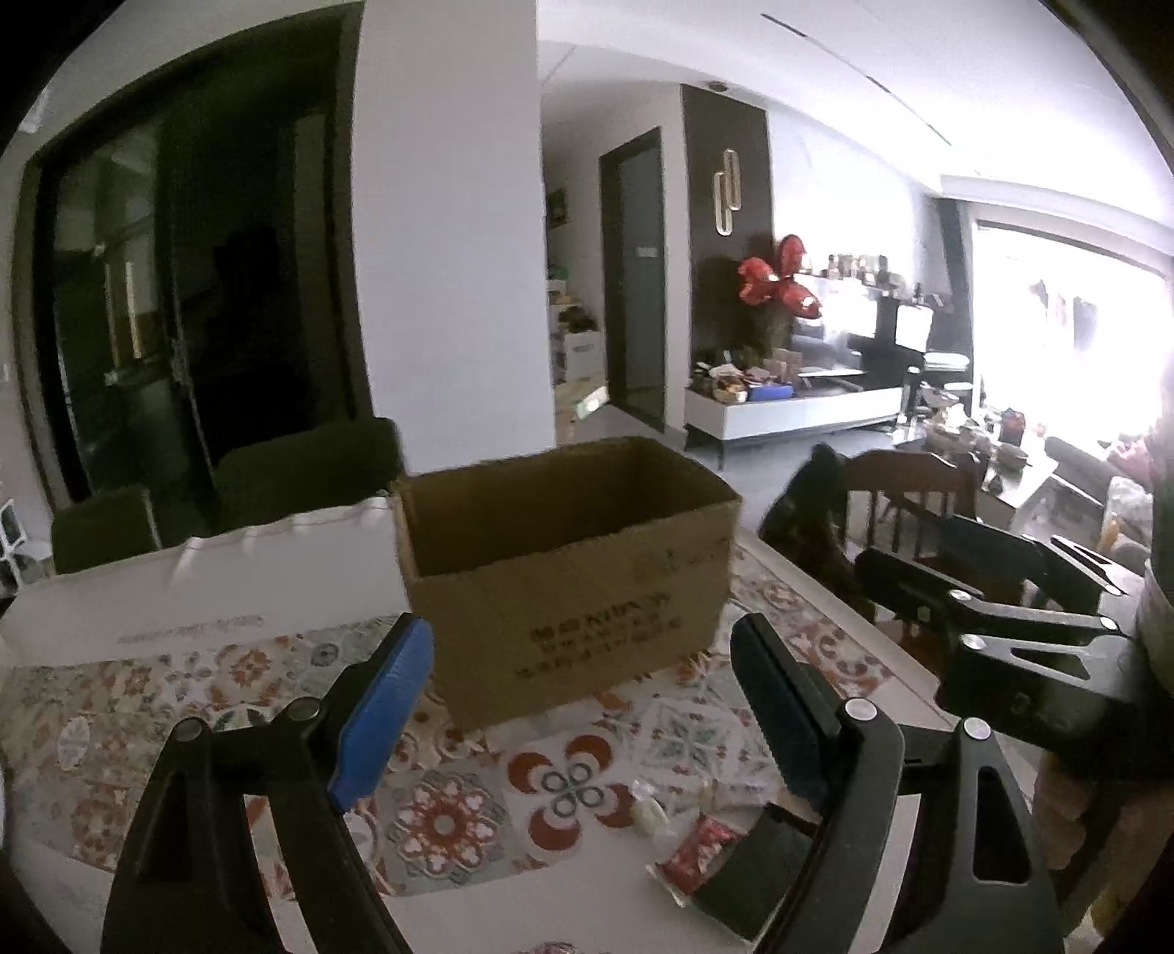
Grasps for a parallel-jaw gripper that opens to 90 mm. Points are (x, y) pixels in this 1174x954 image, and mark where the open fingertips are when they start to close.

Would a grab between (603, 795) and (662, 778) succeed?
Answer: No

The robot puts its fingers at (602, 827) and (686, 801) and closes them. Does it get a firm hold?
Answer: Yes

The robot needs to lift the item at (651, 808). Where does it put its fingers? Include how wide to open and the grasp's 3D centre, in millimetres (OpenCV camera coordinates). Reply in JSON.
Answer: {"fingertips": [[616, 826], [676, 806]], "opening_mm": 41, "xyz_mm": [41, 202, 234]}

